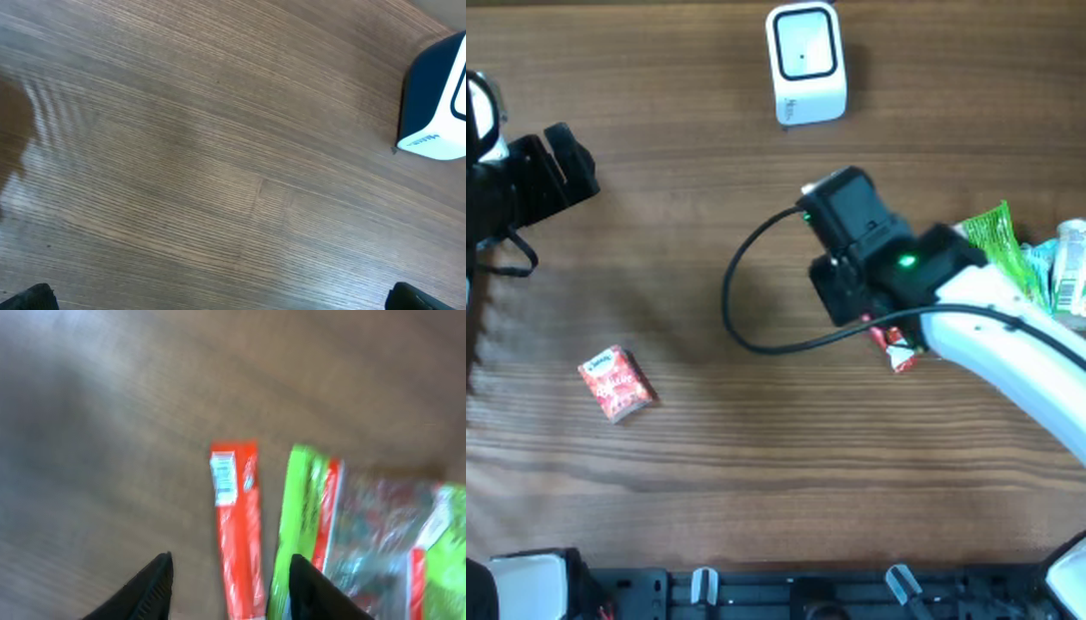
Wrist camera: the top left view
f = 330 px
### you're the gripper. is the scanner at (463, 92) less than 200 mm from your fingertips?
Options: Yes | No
No

